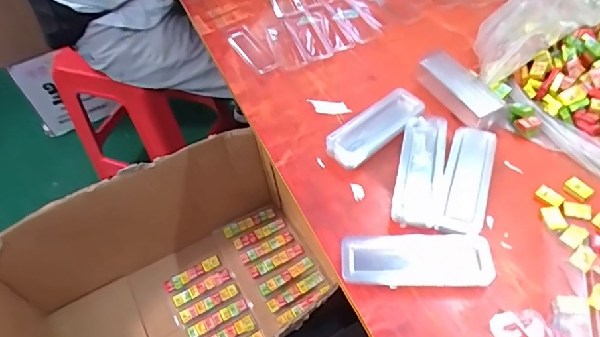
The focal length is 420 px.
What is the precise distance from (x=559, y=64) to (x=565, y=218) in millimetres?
232

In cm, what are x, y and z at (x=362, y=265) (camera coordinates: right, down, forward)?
(6.1, 9.5, 41.3)

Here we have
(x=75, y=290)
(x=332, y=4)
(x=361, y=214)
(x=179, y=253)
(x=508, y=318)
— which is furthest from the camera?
(x=179, y=253)

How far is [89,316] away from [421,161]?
2.348 feet

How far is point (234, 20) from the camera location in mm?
765

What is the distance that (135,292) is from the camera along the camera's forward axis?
0.87 meters

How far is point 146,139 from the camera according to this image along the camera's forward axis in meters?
1.40

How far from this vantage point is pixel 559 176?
0.48 m

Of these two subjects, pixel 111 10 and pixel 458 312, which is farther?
pixel 111 10

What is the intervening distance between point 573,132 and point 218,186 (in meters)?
0.61

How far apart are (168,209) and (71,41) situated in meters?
0.42

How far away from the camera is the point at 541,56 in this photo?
0.56m

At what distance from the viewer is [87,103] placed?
4.743 ft

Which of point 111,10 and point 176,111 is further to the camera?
point 176,111

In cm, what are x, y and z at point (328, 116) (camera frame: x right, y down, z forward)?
(4.0, -7.2, 58.2)

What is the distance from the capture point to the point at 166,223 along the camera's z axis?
2.794ft

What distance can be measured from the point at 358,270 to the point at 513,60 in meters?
0.36

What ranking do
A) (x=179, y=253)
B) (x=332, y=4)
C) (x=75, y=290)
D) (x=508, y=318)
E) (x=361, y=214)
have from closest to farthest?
(x=508, y=318)
(x=361, y=214)
(x=332, y=4)
(x=75, y=290)
(x=179, y=253)

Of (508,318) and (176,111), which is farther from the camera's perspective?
(176,111)

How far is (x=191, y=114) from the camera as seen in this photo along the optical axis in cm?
129.1

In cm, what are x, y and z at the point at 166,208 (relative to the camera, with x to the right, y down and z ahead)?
(-26.2, 7.9, 82.8)

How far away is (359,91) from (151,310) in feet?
1.98

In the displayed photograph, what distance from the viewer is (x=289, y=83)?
2.056 feet
